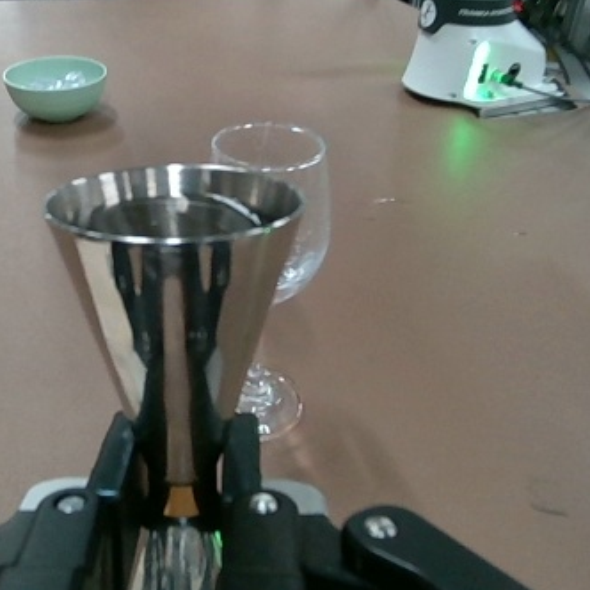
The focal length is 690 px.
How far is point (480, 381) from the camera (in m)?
0.50
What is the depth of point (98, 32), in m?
1.27
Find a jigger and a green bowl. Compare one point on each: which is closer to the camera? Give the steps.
Jigger: at (175, 247), depth ≈ 10.3 cm
Green bowl: at (61, 100), depth ≈ 86.1 cm
Comparison: 10.3 < 86.1
Answer: jigger
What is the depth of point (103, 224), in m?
0.13
